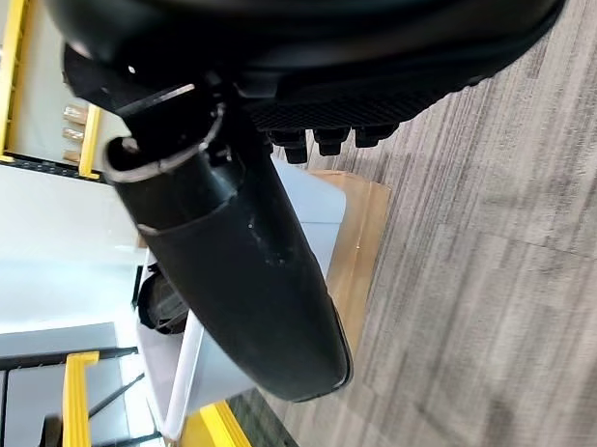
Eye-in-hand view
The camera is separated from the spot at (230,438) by 0.850 metres.
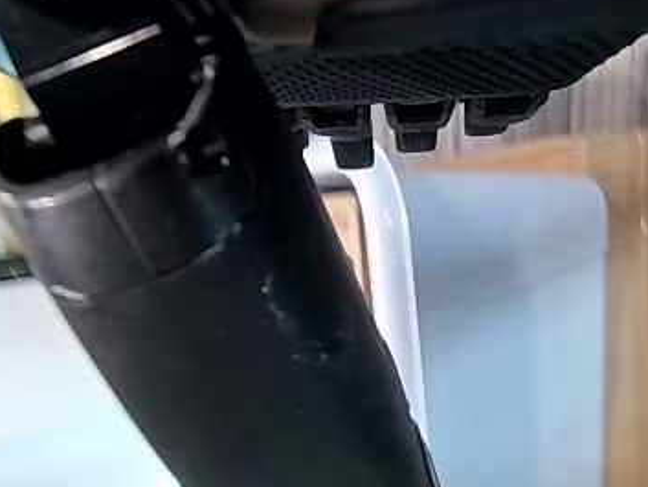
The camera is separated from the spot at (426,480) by 0.081 metres.
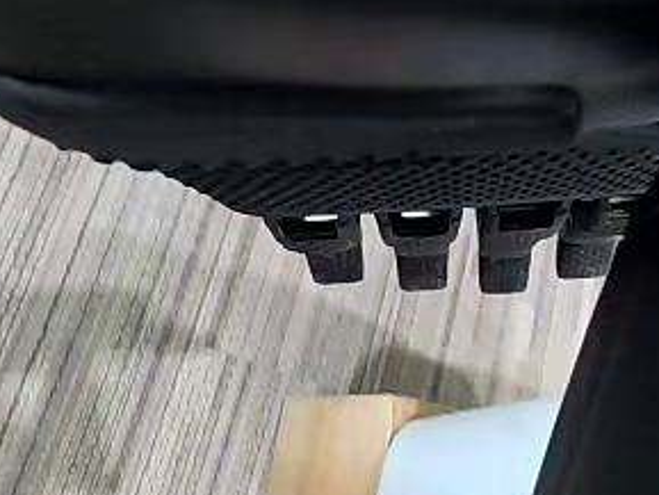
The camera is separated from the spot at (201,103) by 0.064 metres.
